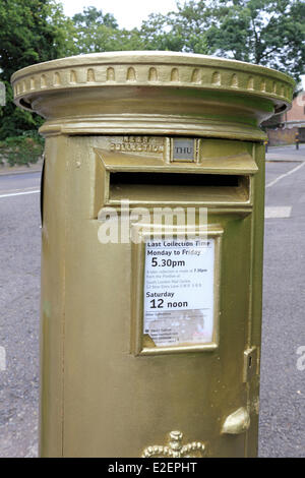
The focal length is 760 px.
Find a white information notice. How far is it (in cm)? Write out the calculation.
Pixel: (179, 291)
Opposite edges: (176, 345), (181, 240)
Size in pixels = √((181 - 176)² + (345 - 240)²) = 105 px
Physical size ≈ 21.0 cm
Depth = focal length · physical size / size in pixels = 760 · 21.0 / 105 = 152.0 cm
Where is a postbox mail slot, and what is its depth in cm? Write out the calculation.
Pixel: (177, 187)
Opposite edges: (109, 186), (248, 188)
Size in pixels = √((248 - 109)² + (188 - 186)²) = 139 px
Physical size ≈ 28.0 cm
Depth = focal length · physical size / size in pixels = 760 · 28.0 / 139 = 153.1 cm
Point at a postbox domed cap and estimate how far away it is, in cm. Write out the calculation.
Pixel: (151, 90)
Opposite edges: (13, 90), (292, 92)
Size in pixels = √((292 - 13)² + (92 - 90)²) = 279 px
Physical size ≈ 53.4 cm
Depth = focal length · physical size / size in pixels = 760 · 53.4 / 279 = 145.5 cm
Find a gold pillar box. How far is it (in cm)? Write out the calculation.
Pixel: (146, 265)
Opposite edges: (149, 455), (153, 52)
Size in pixels = √((153 - 149)² + (455 - 52)²) = 403 px
Physical size ≈ 80.7 cm
Depth = focal length · physical size / size in pixels = 760 · 80.7 / 403 = 152.2 cm
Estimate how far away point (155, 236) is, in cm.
146.7
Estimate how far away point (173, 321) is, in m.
1.528
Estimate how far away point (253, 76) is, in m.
1.487
